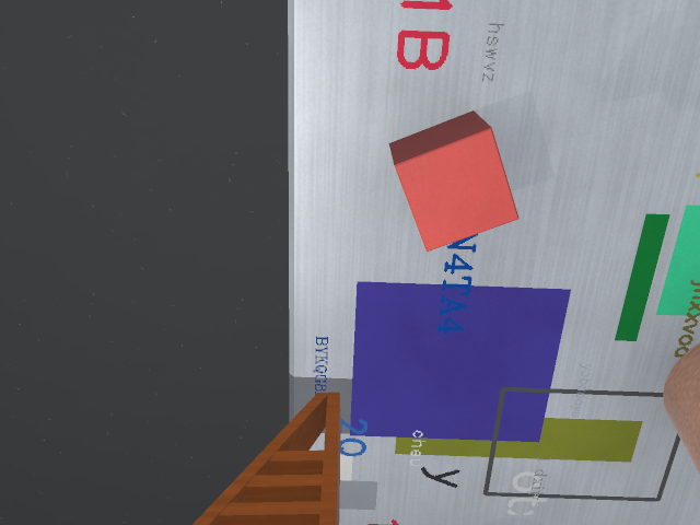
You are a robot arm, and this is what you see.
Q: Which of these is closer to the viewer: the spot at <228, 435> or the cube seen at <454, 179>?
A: the cube seen at <454, 179>
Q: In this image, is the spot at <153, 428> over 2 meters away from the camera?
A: no
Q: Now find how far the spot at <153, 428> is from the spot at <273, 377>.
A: ~0.226 meters
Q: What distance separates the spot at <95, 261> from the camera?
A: ~0.861 meters
